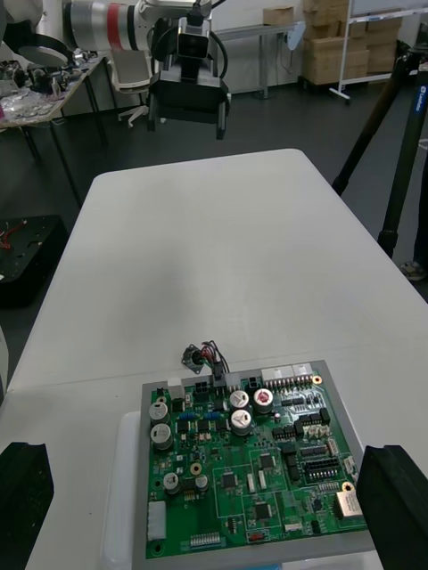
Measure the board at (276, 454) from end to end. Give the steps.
Real size ≈ 17.2 cm
Edges: (149, 471), (348, 445)
Size in the image = sqrt((348 - 149)^2 + (471 - 445)^2) = 201 px
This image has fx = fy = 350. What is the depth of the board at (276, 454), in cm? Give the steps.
Depth = focal length * real size / size in the image = 350 * 17.2 / 201 = 30.0 cm
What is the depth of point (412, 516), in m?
0.074
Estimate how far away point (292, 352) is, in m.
0.554
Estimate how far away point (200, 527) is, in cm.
26.4
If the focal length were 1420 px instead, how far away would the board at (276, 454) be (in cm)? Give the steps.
Depth = focal length * real size / size in the image = 1420 * 17.2 / 201 = 121.5 cm
